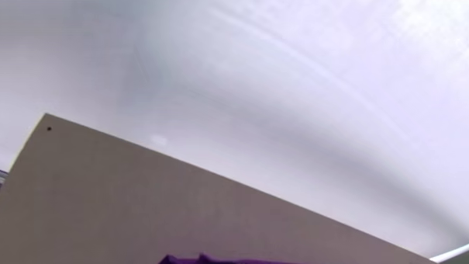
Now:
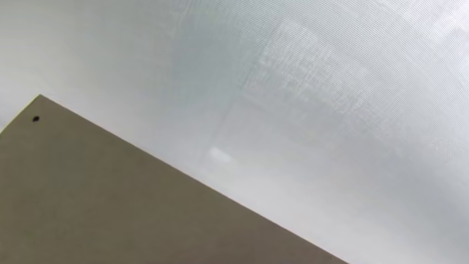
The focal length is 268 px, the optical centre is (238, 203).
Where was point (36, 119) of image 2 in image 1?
[49, 129]
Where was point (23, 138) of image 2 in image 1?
[46, 142]
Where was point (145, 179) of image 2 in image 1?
[126, 154]
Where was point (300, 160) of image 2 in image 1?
[214, 131]
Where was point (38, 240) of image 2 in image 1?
[73, 196]
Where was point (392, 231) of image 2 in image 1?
[287, 169]
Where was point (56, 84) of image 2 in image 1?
[44, 103]
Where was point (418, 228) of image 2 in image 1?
[305, 164]
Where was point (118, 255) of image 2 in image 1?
[120, 195]
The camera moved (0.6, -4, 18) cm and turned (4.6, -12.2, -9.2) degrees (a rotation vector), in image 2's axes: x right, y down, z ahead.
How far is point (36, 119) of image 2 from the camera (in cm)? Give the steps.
In image 1: (49, 129)
Lens distortion: too large to triangulate
Depth by eye ~ 19.0 cm
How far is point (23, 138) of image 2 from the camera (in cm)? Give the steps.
In image 1: (46, 142)
Lens distortion: too large to triangulate
Depth by eye ~ 17.8 cm
